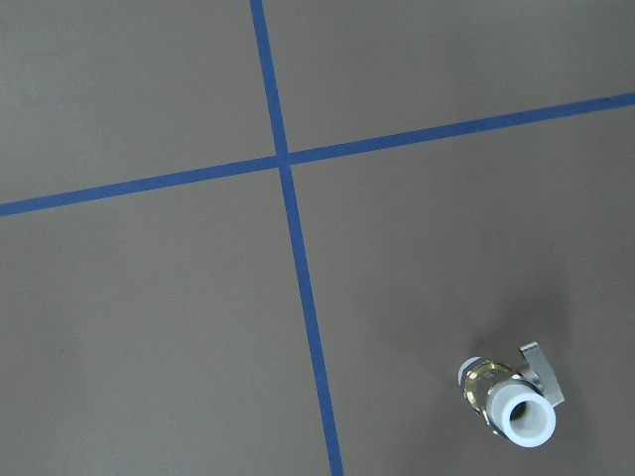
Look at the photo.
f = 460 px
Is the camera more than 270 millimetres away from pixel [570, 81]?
Yes.
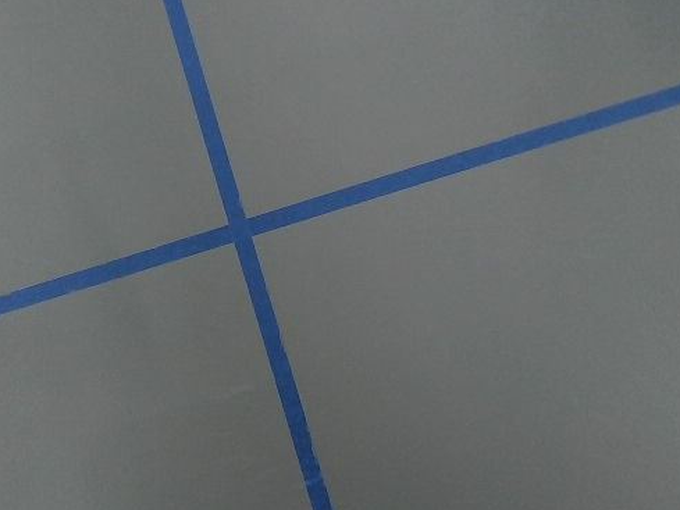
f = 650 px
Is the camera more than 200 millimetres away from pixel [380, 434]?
Yes.
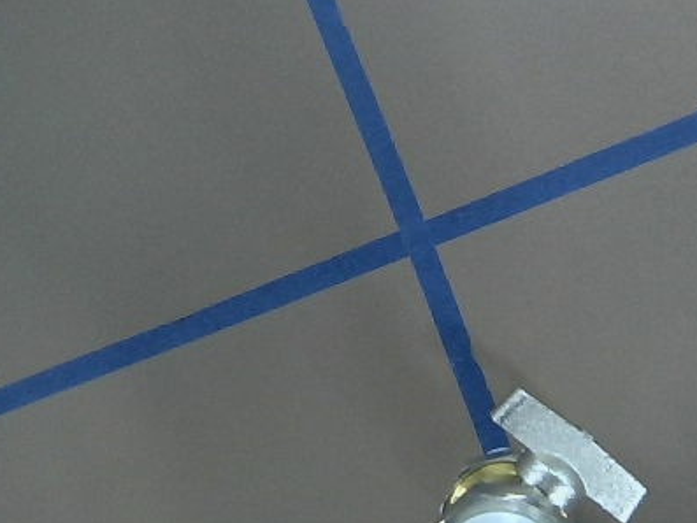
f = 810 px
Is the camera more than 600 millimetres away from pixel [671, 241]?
No.
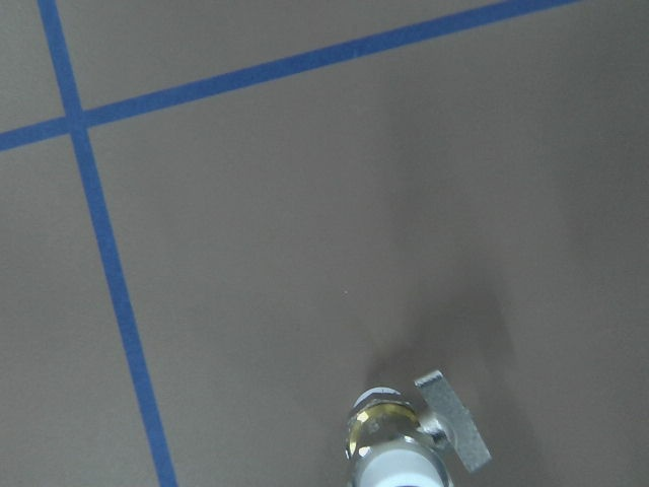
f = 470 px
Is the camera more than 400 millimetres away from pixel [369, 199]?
No.
